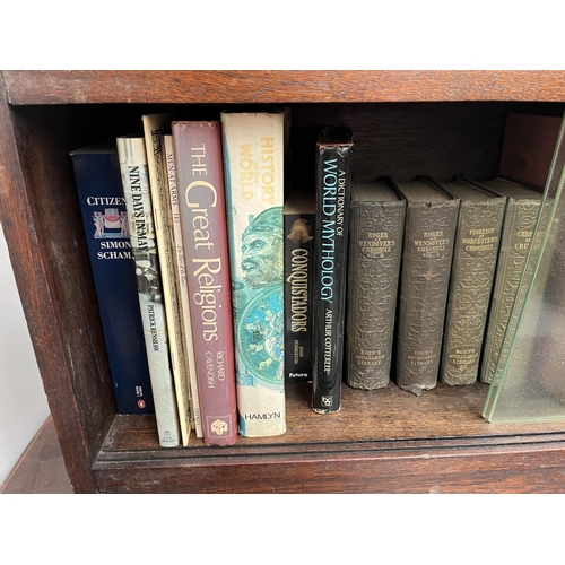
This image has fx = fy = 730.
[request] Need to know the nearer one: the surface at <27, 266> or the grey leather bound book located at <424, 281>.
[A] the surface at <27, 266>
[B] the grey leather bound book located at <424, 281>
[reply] A
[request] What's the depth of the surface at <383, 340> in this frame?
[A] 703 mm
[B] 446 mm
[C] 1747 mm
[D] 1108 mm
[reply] A
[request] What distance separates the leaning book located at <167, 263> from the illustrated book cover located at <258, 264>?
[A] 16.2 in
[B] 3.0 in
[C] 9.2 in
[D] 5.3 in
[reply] B
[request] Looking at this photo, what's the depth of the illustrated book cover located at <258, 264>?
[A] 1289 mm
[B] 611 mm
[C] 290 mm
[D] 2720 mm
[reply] B
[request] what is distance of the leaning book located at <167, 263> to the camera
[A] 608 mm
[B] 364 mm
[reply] A
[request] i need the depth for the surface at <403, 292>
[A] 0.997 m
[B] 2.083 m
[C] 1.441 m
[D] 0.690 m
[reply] D
